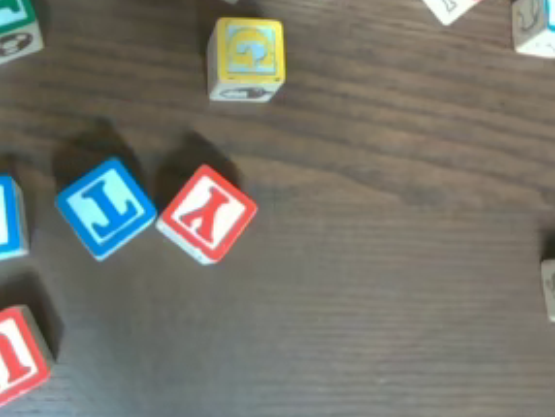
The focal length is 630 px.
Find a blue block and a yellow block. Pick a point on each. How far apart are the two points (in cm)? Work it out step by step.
Blue block: at (107, 208), depth ≈ 25.1 cm
Yellow block: at (245, 37), depth ≈ 28.1 cm
Difference in the image plane ≈ 9.1 cm
Depth difference = 28.1 - 25.1 = 3.0 cm
Straight-line distance = √(difference in the image plane² + depth difference²) = √(9.1² + 3.0²) = 9.6 cm
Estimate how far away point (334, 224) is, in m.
0.303
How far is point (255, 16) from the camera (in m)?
0.318
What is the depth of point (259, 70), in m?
0.280
